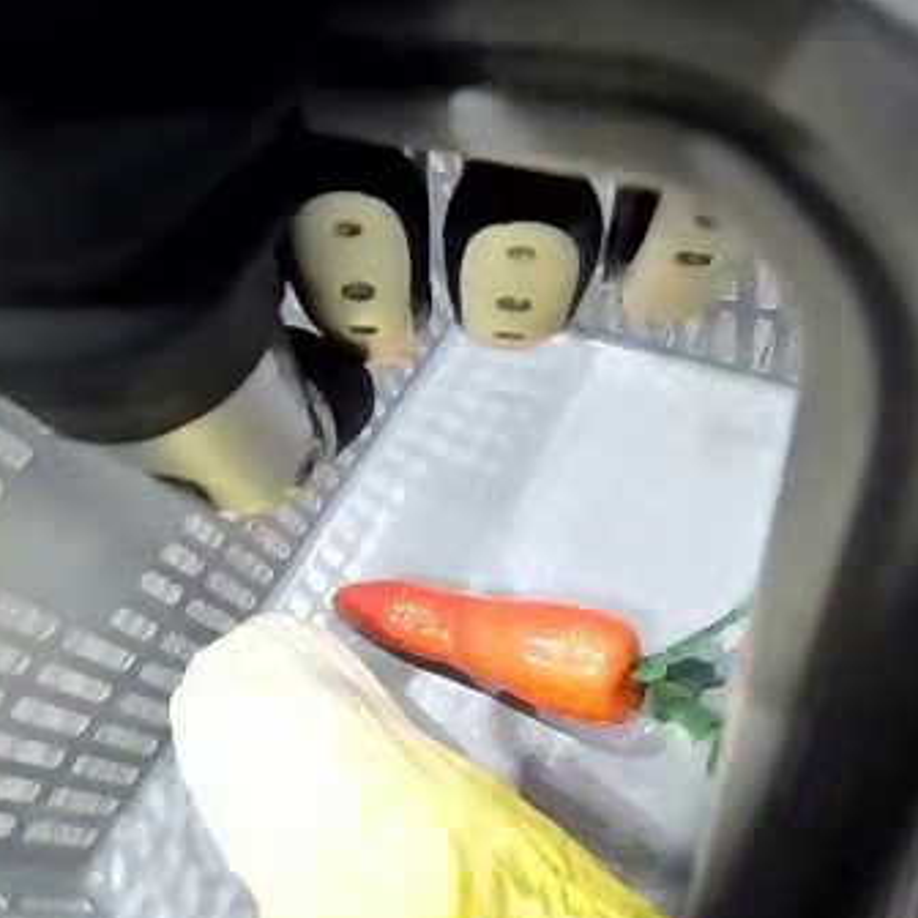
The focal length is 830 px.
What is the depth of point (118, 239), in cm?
6.7
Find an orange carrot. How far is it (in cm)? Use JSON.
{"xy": [564, 659], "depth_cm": 29.7}
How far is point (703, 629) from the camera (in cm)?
31.6
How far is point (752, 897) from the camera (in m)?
0.074
